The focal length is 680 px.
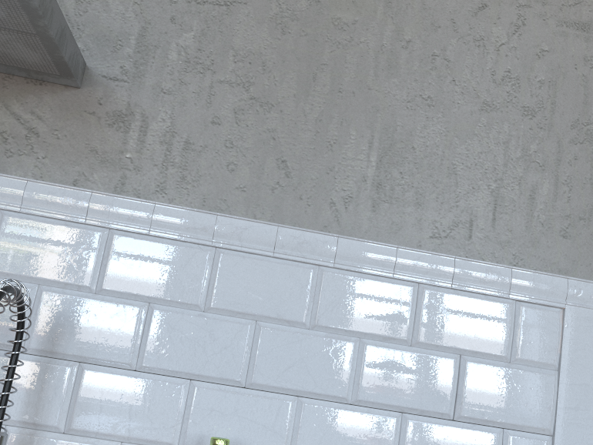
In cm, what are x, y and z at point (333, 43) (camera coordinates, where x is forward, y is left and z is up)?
(139, -7, 36)

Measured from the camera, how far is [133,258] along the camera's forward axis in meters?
1.22

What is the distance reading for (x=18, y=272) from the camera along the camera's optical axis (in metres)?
1.20

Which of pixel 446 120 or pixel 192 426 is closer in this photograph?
pixel 192 426

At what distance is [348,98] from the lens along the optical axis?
1370 mm

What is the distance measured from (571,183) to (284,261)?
24.3 inches

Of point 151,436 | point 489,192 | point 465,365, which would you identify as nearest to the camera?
point 151,436

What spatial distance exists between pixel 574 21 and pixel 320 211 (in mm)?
701

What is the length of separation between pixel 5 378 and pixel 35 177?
1.27 ft

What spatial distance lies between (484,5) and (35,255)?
3.36ft

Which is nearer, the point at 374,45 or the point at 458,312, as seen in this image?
the point at 458,312

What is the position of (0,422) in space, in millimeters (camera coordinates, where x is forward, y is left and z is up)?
(1055, 453, -306)

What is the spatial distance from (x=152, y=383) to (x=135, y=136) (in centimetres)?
46

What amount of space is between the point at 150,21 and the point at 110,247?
0.46m

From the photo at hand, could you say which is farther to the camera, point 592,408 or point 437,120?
point 437,120

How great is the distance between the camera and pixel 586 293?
1.28 metres

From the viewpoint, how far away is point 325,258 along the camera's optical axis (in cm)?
125

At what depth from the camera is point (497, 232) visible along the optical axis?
1.34 m

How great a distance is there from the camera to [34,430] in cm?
115

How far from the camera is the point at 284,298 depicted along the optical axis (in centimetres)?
123

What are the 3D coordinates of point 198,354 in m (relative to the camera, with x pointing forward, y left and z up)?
(1.19, 0.17, -0.23)

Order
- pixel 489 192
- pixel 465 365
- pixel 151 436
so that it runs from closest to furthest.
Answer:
1. pixel 151 436
2. pixel 465 365
3. pixel 489 192

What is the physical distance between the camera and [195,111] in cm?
133
